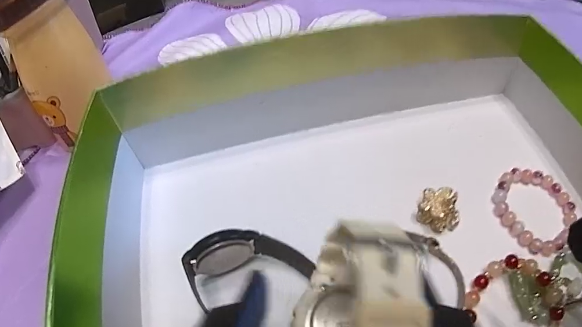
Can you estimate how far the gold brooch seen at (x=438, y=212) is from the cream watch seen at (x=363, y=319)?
10.4 centimetres
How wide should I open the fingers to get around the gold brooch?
2.2 centimetres
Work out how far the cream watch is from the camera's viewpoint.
8.9 centimetres
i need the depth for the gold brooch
18.0 centimetres
